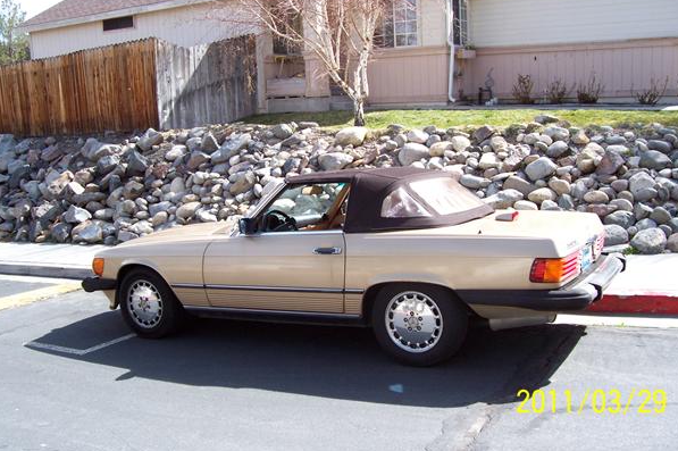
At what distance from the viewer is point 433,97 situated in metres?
17.5

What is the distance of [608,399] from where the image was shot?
4804 millimetres

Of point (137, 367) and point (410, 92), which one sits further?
point (410, 92)

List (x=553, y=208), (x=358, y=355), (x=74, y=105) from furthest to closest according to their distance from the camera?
(x=74, y=105), (x=553, y=208), (x=358, y=355)

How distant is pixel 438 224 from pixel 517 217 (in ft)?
2.75

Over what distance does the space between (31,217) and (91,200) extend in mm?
1474

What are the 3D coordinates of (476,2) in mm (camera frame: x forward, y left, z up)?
(18602, -3582, 5803)

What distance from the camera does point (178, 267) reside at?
6.51m

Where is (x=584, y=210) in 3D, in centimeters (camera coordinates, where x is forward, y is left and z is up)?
(915, -314, 19)

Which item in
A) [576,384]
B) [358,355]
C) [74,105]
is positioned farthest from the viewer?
[74,105]

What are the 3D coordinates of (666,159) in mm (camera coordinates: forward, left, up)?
(9566, -4385, 883)

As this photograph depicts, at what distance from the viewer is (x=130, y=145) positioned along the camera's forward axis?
14588 millimetres

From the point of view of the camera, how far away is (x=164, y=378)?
19.5 ft

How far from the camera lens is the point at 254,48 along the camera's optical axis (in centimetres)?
1737

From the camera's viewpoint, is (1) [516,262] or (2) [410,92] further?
(2) [410,92]

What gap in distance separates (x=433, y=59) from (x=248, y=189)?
7.52m

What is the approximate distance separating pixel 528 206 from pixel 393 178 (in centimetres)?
399

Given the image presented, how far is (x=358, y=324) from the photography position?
5782 millimetres

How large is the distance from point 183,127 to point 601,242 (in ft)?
37.2

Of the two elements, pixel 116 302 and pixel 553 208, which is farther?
pixel 553 208

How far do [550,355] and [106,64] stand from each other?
42.7ft

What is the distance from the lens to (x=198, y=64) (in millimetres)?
16156

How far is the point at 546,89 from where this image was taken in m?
17.6
